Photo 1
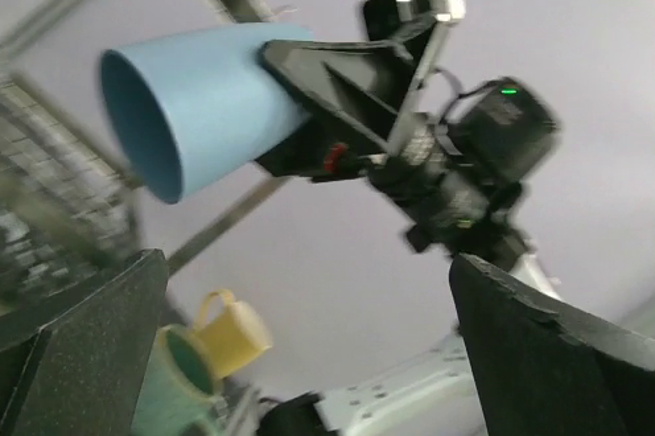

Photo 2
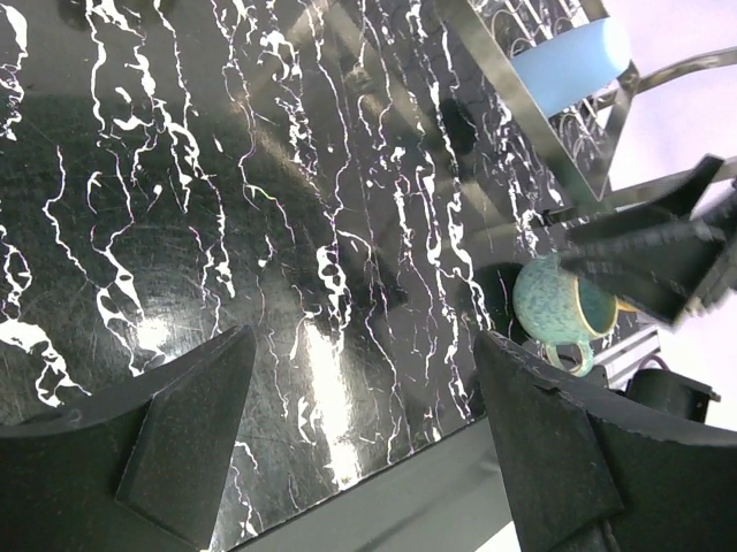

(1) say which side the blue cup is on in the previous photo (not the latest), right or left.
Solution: left
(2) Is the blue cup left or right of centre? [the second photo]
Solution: right
